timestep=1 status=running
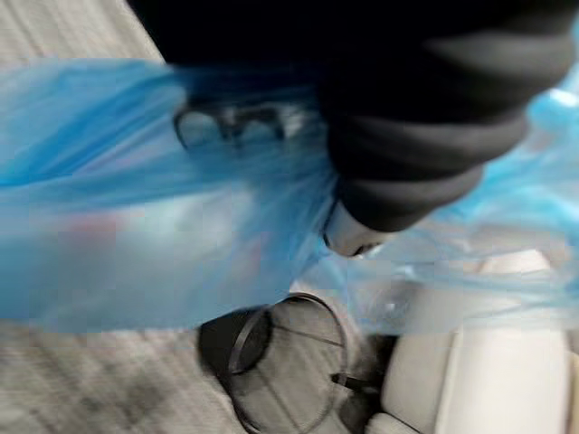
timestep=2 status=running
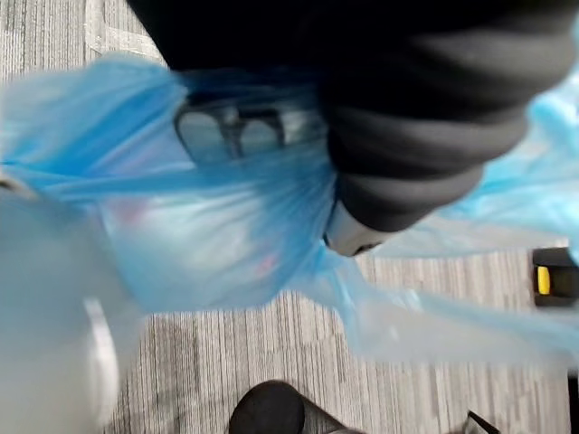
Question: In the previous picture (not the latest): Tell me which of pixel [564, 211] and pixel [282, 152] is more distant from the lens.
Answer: Pixel [564, 211]

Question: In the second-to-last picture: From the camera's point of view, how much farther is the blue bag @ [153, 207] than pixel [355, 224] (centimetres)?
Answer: 2.3 centimetres

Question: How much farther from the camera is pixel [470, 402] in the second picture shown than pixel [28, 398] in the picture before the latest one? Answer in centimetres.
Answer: 65.7 centimetres

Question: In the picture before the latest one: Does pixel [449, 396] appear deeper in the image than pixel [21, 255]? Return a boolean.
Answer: True

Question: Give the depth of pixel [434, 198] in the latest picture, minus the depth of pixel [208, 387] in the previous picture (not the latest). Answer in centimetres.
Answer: -53.6 centimetres

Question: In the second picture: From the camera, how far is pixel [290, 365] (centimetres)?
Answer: 67.4 centimetres

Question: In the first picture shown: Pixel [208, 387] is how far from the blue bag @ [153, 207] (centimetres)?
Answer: 63.4 centimetres

